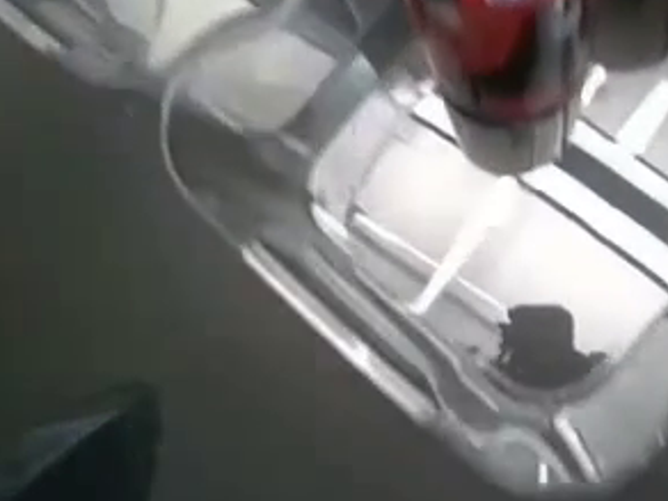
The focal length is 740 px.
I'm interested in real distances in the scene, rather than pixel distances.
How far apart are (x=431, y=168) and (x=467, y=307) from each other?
0.060 metres

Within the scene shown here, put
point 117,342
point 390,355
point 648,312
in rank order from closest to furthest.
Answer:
1. point 648,312
2. point 390,355
3. point 117,342

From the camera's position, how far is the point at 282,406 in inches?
12.25

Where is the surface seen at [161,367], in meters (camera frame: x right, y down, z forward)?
(-0.076, 0.052, 0.328)

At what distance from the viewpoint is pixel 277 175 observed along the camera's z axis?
0.324 metres

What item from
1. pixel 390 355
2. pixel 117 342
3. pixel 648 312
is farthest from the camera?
pixel 117 342

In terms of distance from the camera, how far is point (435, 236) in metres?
0.303

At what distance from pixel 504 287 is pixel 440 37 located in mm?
112

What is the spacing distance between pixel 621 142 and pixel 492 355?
0.097 metres

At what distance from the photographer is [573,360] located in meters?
0.283

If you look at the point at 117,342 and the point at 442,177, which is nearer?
the point at 442,177

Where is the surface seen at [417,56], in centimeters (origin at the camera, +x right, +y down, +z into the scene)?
(3.6, -8.2, 31.4)

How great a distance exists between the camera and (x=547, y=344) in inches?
11.26

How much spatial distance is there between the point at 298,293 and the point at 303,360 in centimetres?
2.8

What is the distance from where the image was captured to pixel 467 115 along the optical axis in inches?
11.12

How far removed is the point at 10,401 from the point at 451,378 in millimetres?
206

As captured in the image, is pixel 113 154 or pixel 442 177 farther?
pixel 113 154

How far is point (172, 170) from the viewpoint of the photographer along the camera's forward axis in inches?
13.30

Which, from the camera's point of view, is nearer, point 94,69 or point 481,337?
point 481,337

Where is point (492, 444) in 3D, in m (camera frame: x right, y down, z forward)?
(0.063, 0.077, 0.286)

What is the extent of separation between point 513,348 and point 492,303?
2.0cm

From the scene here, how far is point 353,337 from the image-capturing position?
0.307m

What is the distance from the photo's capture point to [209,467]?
1.036 ft
